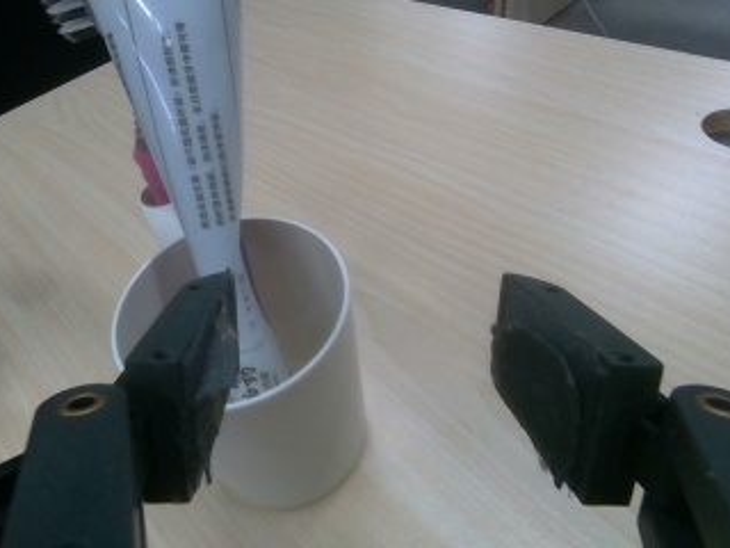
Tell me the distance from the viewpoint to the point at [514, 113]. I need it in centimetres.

Somewhere near 37.6 centimetres.

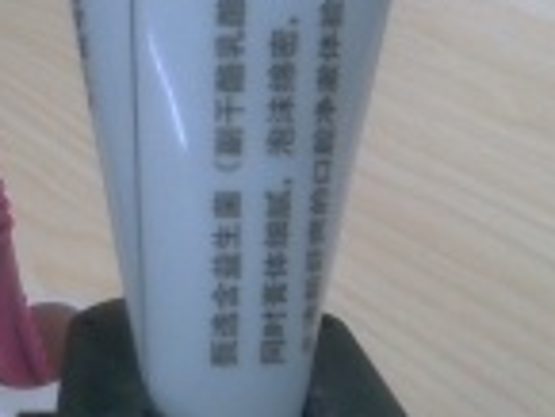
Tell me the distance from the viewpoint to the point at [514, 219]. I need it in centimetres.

Somewhere near 29.5 centimetres.

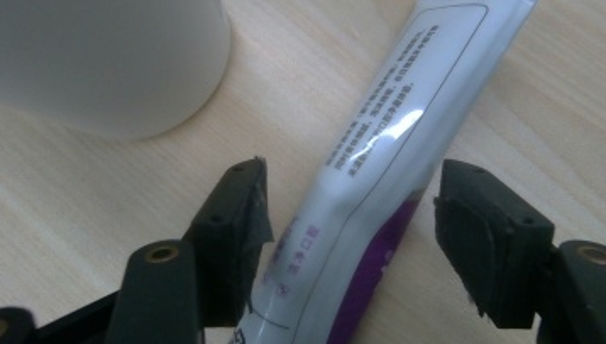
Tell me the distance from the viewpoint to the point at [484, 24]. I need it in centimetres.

Somewhere near 9.9 centimetres.

